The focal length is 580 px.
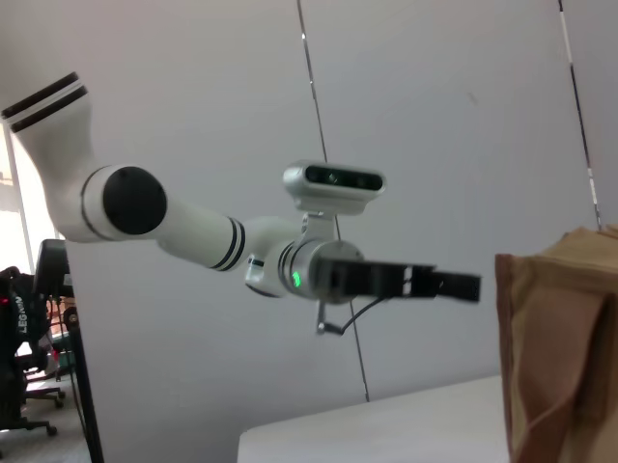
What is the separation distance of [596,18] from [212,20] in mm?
565

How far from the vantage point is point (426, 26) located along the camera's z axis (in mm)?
875

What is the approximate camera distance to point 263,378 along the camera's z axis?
85.5cm

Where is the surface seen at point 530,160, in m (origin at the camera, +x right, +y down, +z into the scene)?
(0.323, -0.109, 0.884)

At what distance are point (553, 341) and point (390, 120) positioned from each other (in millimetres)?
613

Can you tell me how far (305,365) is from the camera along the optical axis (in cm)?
85.9

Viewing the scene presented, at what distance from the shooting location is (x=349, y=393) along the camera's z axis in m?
0.862

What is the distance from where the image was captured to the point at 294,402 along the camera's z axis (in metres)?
0.858

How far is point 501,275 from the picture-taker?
32.8cm

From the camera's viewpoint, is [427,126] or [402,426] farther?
[427,126]

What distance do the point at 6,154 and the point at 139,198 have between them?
428.7 cm

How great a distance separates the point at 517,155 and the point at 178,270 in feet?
1.740

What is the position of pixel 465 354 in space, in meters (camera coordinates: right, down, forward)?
(0.223, 0.181, 0.873)

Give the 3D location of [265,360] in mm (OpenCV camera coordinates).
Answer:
(-74, 186, 855)

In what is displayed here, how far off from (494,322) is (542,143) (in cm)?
27.9

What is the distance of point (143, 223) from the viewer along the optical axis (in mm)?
463

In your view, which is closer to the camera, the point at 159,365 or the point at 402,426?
the point at 402,426

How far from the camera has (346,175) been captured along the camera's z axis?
0.503 m

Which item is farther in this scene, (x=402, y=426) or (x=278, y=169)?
(x=278, y=169)

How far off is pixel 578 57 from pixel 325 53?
14.85 inches

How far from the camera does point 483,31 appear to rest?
88.1 centimetres
